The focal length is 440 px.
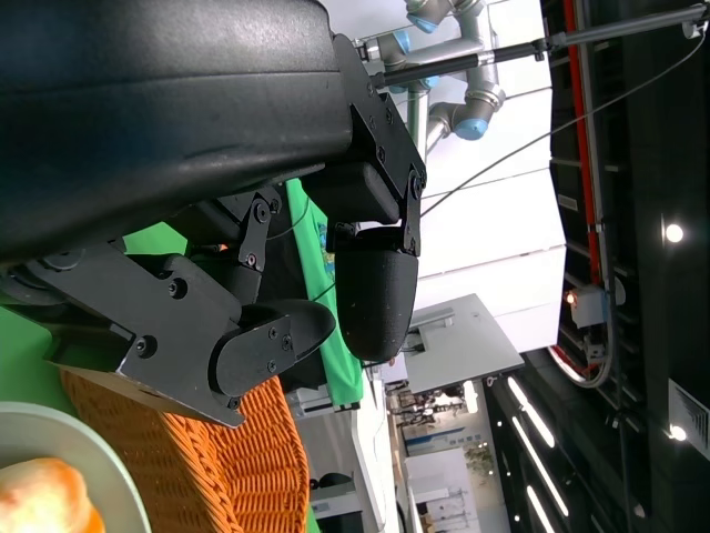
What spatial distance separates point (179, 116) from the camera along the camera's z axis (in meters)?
0.061

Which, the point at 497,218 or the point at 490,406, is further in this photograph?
the point at 490,406

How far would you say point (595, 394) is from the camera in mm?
4778

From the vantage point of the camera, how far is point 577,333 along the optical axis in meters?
4.481

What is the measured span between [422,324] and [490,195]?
79.9cm

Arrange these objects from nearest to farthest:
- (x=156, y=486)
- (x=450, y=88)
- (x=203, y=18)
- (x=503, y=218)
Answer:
1. (x=203, y=18)
2. (x=156, y=486)
3. (x=450, y=88)
4. (x=503, y=218)

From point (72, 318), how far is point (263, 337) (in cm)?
4.5

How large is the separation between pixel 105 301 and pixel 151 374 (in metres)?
0.018

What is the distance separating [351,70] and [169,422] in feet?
0.754

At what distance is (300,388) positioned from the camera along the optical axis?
101.1 centimetres

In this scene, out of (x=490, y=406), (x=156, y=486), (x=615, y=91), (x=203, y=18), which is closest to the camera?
(x=203, y=18)

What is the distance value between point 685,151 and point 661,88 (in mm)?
442

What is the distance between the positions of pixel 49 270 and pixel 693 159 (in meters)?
3.565

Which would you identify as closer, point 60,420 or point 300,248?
point 60,420

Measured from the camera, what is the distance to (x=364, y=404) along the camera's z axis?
1.277m

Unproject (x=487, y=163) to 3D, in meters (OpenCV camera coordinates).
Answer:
(0.569, -0.474, 1.970)

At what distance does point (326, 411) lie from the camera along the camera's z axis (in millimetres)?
1046

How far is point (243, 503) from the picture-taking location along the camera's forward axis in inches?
16.89

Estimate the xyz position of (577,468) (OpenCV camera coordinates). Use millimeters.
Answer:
(2423, 2263, 4824)

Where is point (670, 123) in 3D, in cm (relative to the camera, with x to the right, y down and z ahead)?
(203.6, -95.1, 281.9)

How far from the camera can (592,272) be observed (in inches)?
158.45

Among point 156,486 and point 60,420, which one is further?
point 156,486

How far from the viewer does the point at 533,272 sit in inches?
82.43
